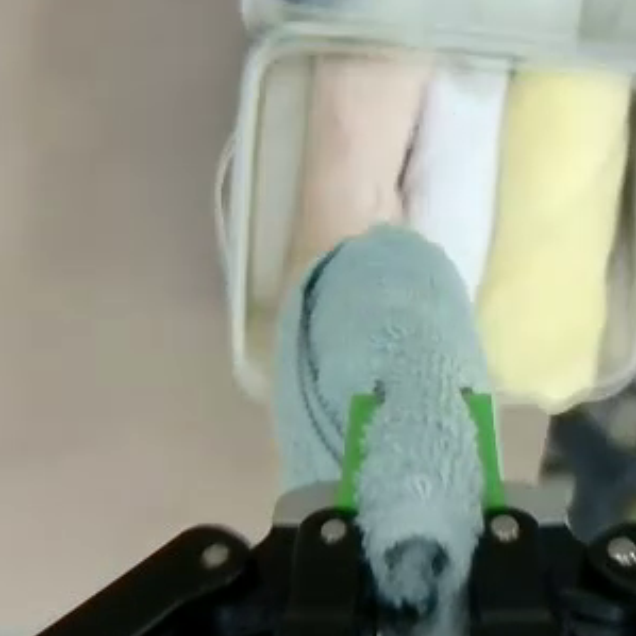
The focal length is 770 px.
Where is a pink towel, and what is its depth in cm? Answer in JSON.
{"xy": [339, 186], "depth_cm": 51.5}
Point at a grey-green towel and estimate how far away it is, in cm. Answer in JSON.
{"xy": [379, 345], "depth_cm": 16.1}
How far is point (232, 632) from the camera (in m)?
0.10
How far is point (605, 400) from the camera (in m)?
1.73
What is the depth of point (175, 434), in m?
0.61
